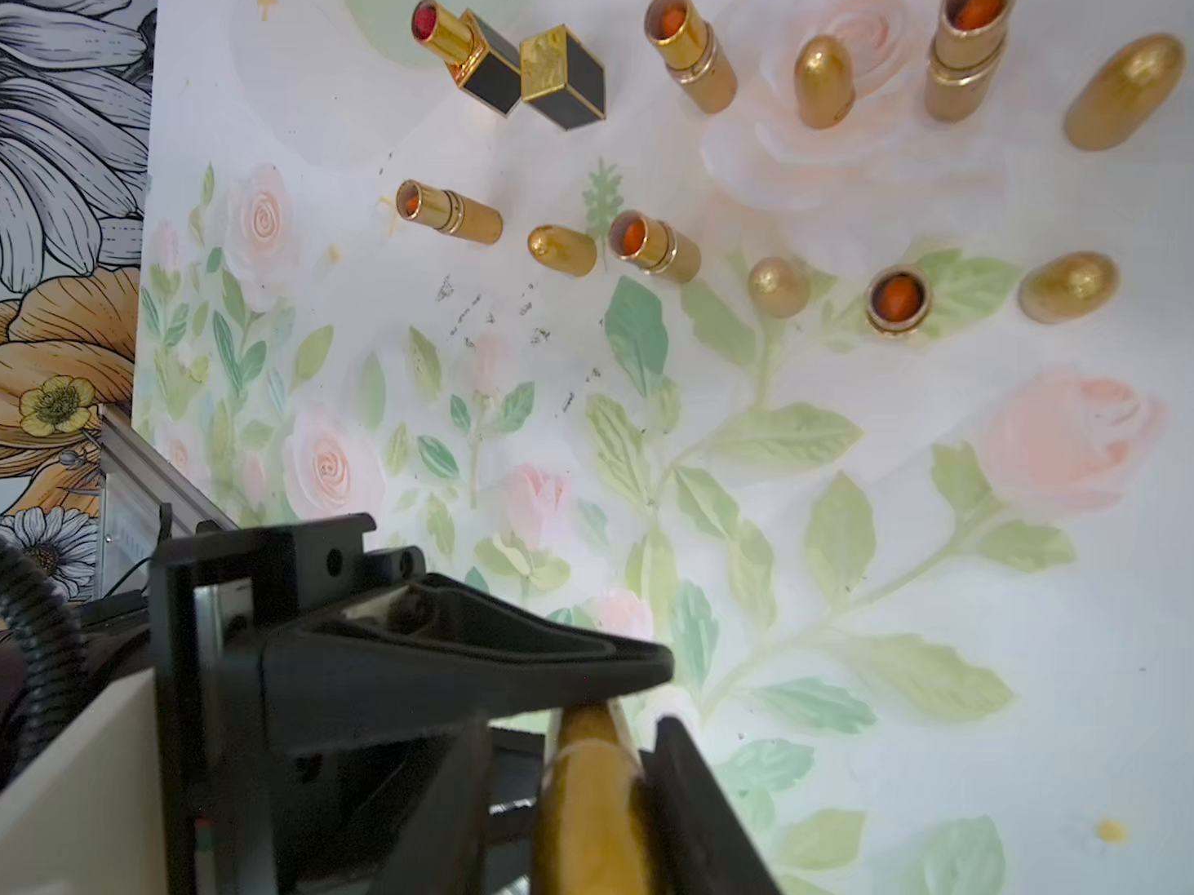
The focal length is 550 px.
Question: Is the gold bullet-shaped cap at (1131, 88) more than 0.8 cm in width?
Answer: Yes

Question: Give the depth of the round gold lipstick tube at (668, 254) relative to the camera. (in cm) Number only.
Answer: 21.4

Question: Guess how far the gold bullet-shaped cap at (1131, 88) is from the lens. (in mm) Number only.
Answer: 149

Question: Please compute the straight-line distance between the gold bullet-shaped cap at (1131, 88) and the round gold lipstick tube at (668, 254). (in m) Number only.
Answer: 0.133

